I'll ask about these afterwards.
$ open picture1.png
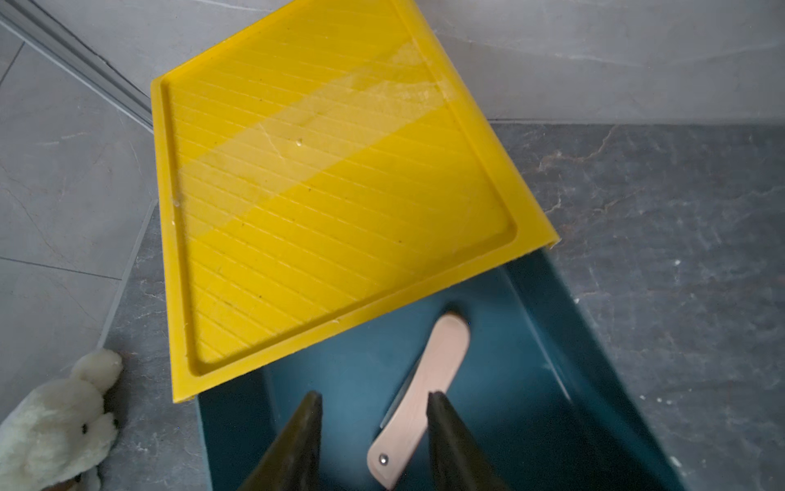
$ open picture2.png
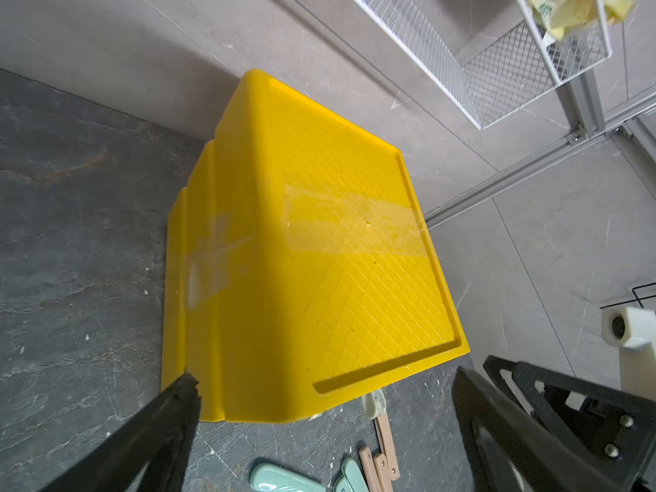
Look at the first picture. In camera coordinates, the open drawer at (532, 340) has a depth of 0.16 m.
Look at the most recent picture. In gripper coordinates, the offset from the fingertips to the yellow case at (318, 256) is 0.01 m left, 0.01 m up and 0.08 m forward.
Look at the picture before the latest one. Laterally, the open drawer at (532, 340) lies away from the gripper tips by 0.09 m right.
